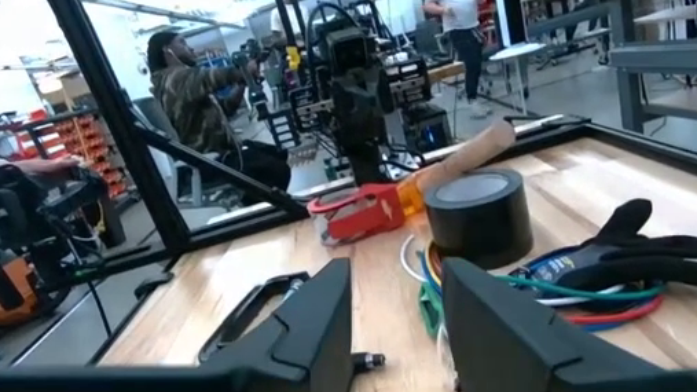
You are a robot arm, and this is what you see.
Which sits closer to the camera, point (244, 279) or point (484, 213), in this frame?
Answer: point (484, 213)
Which sits closer to the camera, point (153, 186) or point (415, 264), in this frame?
Answer: point (415, 264)
Which sits closer to the camera, point (32, 110) or point (589, 348), in this frame?
Answer: point (589, 348)
Estimate the real-world distance between point (415, 264) and point (605, 227). In cm, please.
Answer: 19.8 centimetres
